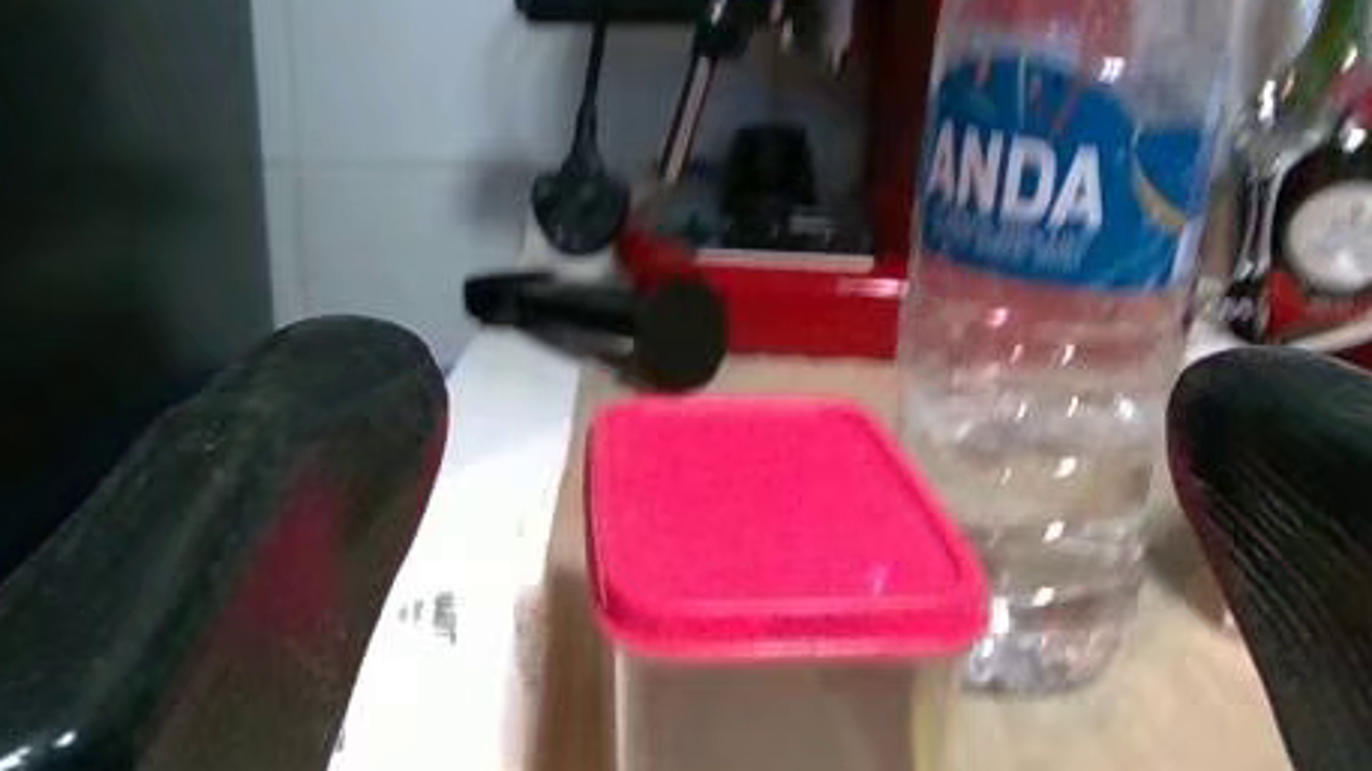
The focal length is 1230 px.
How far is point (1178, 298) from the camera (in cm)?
26.0
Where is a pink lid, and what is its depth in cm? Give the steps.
Location: (755, 526)
Opposite edges: (586, 529), (956, 529)
Apparent size = 956 - 586 = 370 px
True size ≈ 6.5 cm
Distance from the camera = focal length * true size / apparent size = 1230 * 6.5 / 370 = 21.6 cm
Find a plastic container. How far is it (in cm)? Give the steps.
Location: (788, 595)
Opposite edges: (613, 675), (953, 675)
Apparent size = 953 - 613 = 340 px
True size ≈ 5.5 cm
Distance from the camera = focal length * true size / apparent size = 1230 * 5.5 / 340 = 19.9 cm
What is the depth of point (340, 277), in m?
0.708
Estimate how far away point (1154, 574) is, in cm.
33.4
